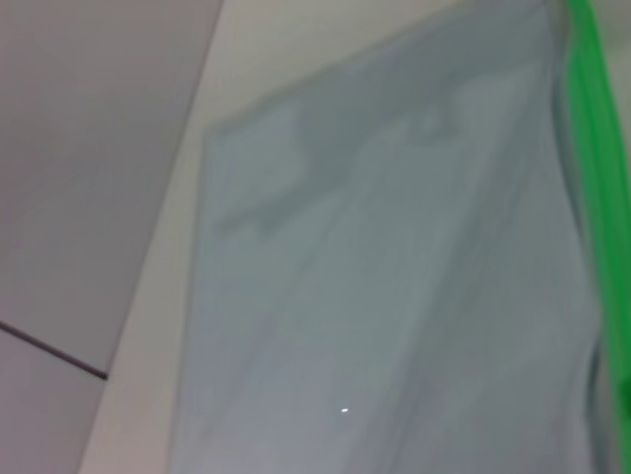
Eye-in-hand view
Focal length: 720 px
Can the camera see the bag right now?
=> yes
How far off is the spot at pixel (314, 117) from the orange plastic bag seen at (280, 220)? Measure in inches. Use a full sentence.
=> I can't spot any orange plastic bag.
